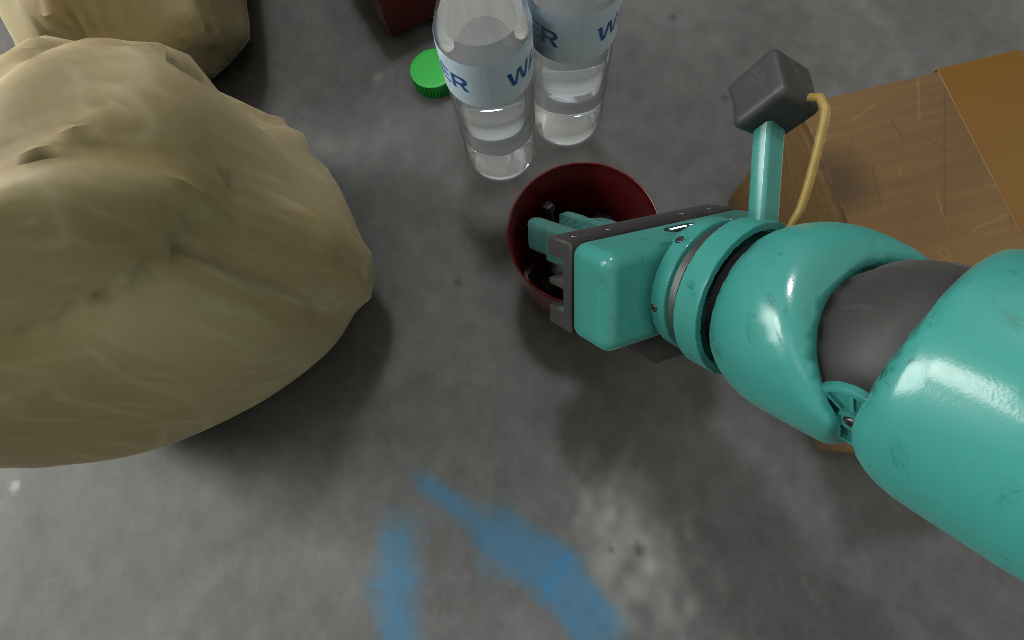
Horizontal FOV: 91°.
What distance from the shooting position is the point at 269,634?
353 mm

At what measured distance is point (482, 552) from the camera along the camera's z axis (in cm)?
35.6

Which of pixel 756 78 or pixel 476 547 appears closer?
pixel 756 78

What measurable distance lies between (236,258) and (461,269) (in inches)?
7.40

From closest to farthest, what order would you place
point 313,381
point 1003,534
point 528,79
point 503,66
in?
point 1003,534
point 503,66
point 528,79
point 313,381

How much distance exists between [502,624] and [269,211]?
0.30 meters

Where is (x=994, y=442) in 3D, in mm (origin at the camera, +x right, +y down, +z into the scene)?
(117, 30, 123)

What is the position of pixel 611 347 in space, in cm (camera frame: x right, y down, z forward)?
(4.5, 1.3, 23.1)

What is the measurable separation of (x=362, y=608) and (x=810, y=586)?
304mm

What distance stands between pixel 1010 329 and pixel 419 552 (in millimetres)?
341

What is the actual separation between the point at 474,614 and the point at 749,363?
0.893ft

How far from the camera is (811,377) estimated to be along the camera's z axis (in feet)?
0.54

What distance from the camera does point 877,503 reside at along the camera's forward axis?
0.35 meters

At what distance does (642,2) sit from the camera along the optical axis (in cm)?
45.5

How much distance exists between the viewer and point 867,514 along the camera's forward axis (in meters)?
0.35

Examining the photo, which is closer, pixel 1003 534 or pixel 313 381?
pixel 1003 534

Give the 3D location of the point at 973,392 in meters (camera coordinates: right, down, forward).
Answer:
(0.115, 0.018, 0.126)

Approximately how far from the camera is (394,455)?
0.38 meters

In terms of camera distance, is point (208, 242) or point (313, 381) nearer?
point (208, 242)

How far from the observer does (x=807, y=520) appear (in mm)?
347

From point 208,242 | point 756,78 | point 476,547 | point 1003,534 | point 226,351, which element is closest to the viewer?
point 1003,534

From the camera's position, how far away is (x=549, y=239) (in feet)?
0.82

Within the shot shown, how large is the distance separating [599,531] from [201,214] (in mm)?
305
